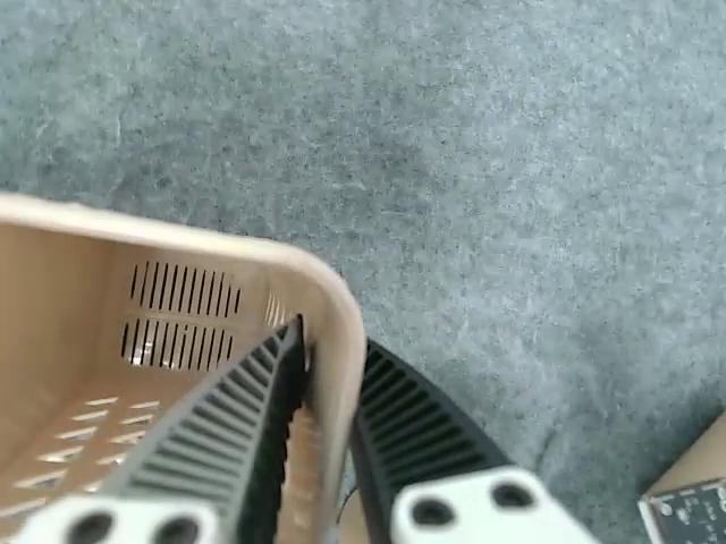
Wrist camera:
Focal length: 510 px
- Estimate how far from the lens the point at (667, 223) is.
- 310 mm, roughly.
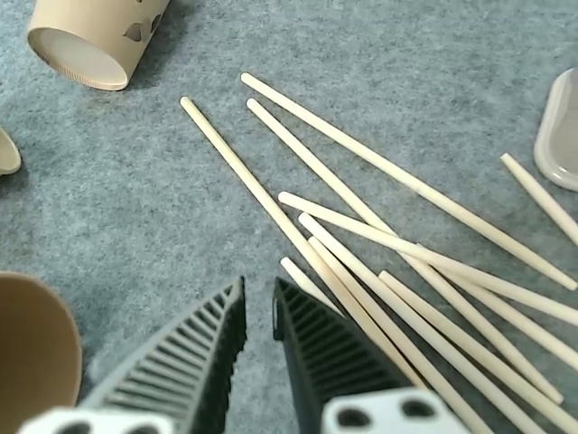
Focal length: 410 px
- Estimate how far from the lens the point at (464, 227) is.
- 181 mm, roughly.
